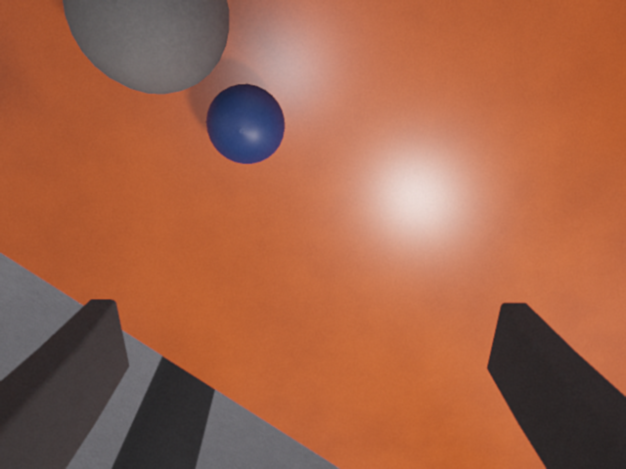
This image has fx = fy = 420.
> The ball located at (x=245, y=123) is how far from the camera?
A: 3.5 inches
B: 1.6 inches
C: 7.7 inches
C
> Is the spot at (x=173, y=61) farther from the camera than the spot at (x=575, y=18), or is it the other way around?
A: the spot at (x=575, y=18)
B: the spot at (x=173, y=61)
A
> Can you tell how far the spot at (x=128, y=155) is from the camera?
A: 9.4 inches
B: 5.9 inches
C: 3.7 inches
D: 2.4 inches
A
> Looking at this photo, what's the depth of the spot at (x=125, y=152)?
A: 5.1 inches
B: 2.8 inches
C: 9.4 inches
C
